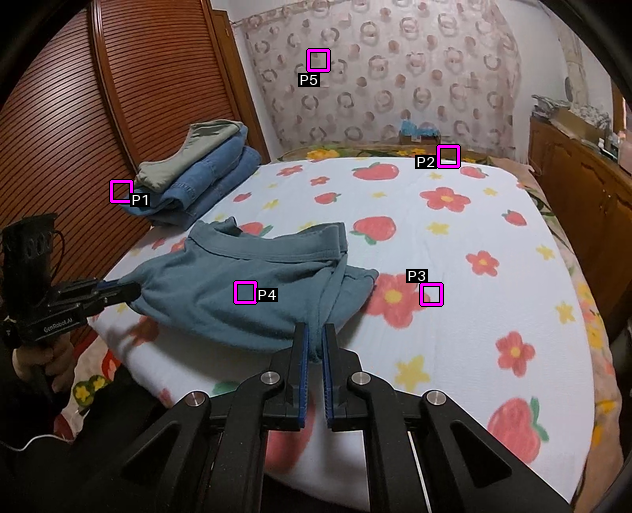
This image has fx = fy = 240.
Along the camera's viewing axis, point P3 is 7.5 inches out.
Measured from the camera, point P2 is 44.1 inches away.
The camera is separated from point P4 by 6.6 inches.
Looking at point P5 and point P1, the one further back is point P5.
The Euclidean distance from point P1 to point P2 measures 58.8 inches.
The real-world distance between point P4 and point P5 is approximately 86.5 inches.
